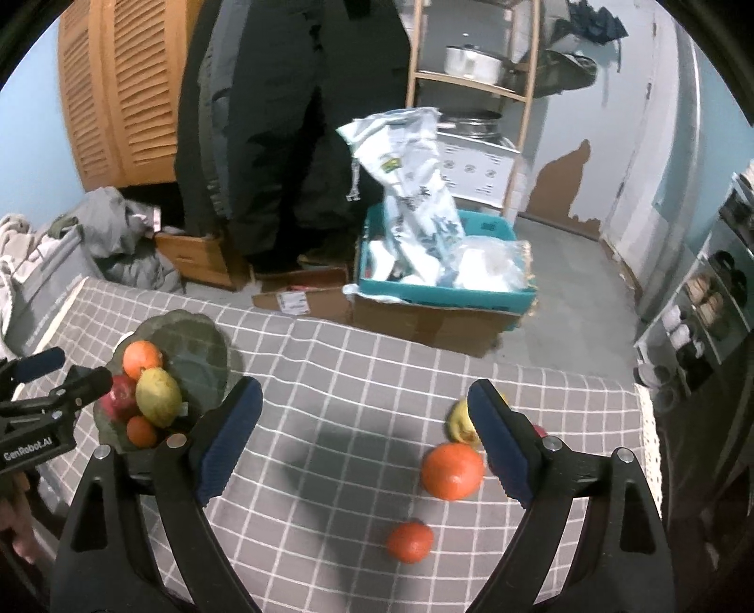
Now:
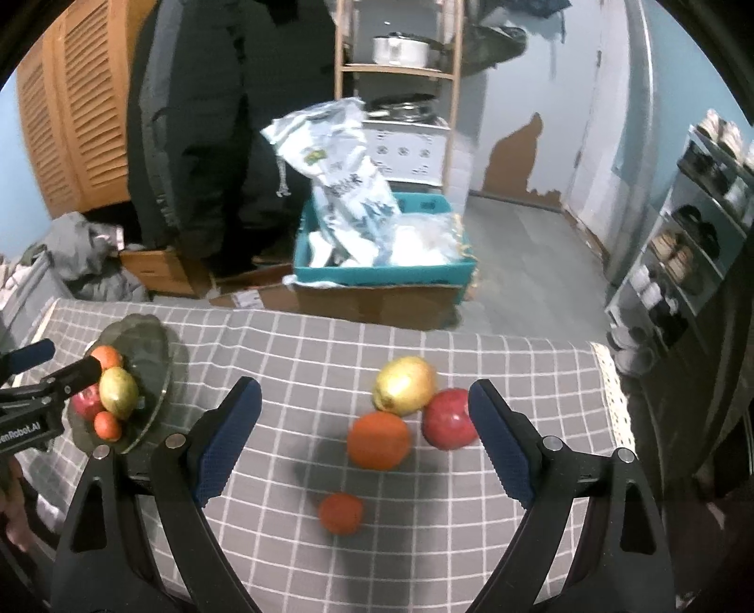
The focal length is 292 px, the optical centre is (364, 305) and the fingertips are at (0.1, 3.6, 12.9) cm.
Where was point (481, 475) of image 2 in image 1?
[507, 506]
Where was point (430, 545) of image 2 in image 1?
[450, 571]
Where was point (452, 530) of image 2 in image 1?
[475, 558]
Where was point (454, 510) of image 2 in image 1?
[478, 540]
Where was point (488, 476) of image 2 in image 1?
[513, 507]
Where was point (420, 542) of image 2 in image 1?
[440, 565]
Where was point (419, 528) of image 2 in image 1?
[442, 553]
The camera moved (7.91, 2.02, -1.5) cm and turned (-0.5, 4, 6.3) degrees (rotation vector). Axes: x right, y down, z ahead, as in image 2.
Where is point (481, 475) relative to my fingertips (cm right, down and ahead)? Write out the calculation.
In image 1: (507, 506)
Lens distortion: too large to triangulate
Depth: about 27.9 cm
Right of the camera: about 13.7 cm
Down from the camera: about 19.9 cm
From the fingertips = (right, down, depth) - fingertips = (13.7, 19.9, 27.9) - (0.1, 3.6, 12.9) = (13.6, 16.3, 15.0) cm
Between the fingers? no
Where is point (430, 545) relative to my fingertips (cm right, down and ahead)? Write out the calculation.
In image 1: (450, 571)
Lens distortion: too large to triangulate
Depth: about 22.3 cm
Right of the camera: about 6.9 cm
Down from the camera: about 25.3 cm
From the fingertips = (right, down, depth) - fingertips = (6.9, 25.3, 22.3) - (0.1, 3.6, 12.9) = (6.8, 21.7, 9.4) cm
Between the fingers? no
